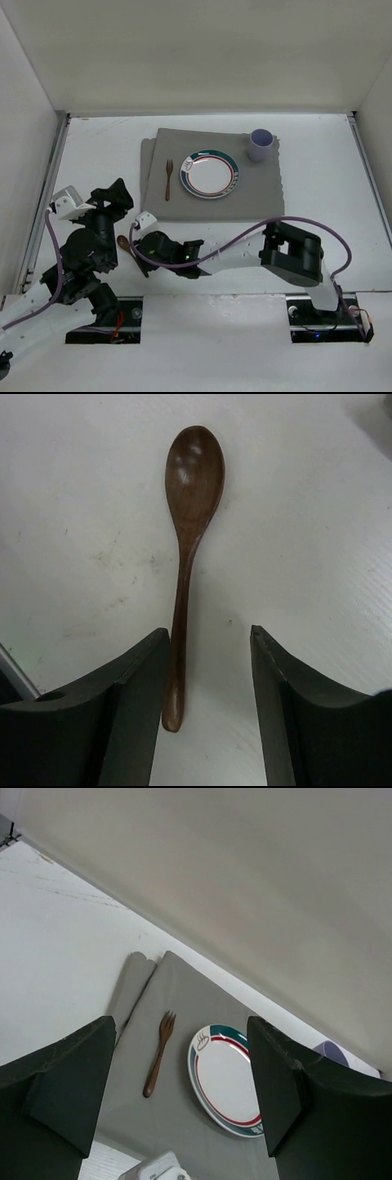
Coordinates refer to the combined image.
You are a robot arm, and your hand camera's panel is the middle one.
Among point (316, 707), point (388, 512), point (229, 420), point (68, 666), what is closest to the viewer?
point (316, 707)

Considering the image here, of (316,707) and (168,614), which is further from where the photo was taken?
(168,614)

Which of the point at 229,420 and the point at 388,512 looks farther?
the point at 229,420

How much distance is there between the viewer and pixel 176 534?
0.594 ft

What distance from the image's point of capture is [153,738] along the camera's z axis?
118 mm

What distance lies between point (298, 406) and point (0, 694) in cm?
23.9

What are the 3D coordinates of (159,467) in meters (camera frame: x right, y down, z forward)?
(-0.021, -0.070, 0.187)

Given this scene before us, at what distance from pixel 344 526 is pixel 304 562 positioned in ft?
0.085

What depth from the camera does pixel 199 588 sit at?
0.574 feet

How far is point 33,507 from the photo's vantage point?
0.698ft

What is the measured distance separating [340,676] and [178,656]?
81mm

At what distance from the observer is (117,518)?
19.3 cm

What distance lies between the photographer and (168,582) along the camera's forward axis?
0.594 feet

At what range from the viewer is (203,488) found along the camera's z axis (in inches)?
6.50

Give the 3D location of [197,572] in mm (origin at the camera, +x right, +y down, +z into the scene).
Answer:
(1, -9, 176)

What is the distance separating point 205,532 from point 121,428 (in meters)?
0.085

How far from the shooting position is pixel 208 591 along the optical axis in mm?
174
